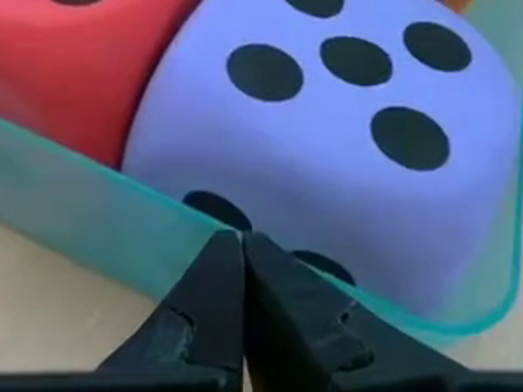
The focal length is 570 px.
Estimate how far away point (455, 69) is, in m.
0.124
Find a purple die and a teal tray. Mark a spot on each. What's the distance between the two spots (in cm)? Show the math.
Purple die: at (327, 126), depth ≈ 11.2 cm
Teal tray: at (86, 210), depth ≈ 14.0 cm
Offset in the image plane ≈ 5.6 cm
Depth offset = 14.0 - 11.2 = 2.8 cm
Total distance = sqrt(offset in the image plane^2 + depth offset^2) = sqrt(5.6^2 + 2.8^2) = 6.3 cm
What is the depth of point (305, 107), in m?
0.114
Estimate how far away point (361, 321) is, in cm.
7.0
